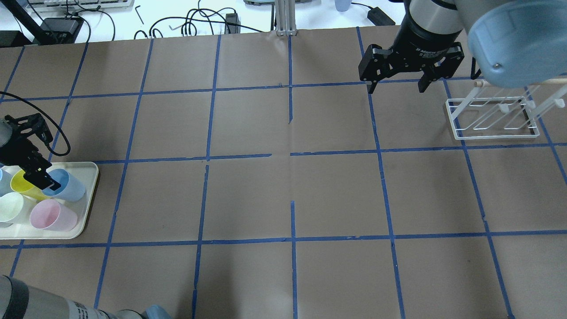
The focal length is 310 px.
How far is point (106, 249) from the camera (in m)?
0.801
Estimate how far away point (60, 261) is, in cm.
79.7
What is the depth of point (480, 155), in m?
0.853
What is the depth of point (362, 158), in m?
0.866
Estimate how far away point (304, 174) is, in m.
0.857
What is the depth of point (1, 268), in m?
0.796
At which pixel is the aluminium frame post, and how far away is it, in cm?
(285, 21), 101.0 cm
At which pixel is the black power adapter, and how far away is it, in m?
(375, 15), 1.170 m
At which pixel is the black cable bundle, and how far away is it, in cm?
(191, 19), 118.8 cm
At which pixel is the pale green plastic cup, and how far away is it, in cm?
(11, 203), 80.5 cm
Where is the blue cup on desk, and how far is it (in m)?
(340, 5), 1.195 m
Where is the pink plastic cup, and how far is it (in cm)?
(49, 214), 80.4 cm
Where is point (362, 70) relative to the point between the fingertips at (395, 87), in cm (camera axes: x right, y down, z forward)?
-7.2, -1.8, -4.8
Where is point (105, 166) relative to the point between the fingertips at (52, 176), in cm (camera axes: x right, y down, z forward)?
8.7, -2.4, 8.6
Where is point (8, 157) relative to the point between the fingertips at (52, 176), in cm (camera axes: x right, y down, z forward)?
0.5, -4.8, -13.7
